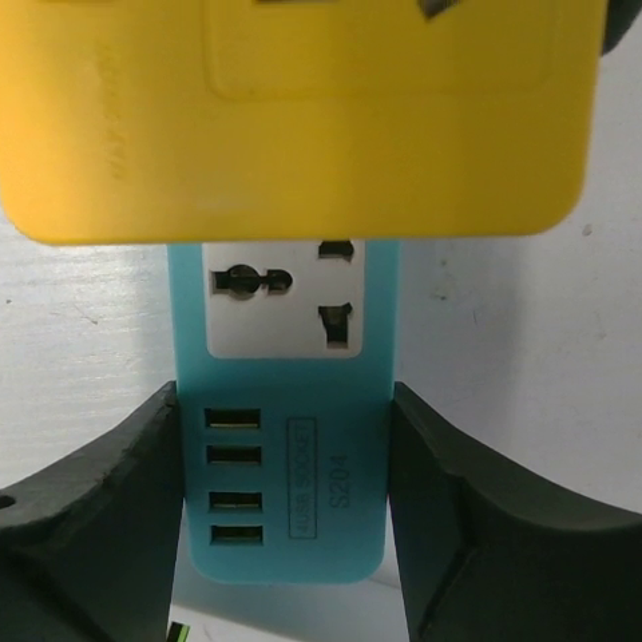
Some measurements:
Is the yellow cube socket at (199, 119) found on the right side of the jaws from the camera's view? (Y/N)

N

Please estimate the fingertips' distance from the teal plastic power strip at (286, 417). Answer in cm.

2.5 cm

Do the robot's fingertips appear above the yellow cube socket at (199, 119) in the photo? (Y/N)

N

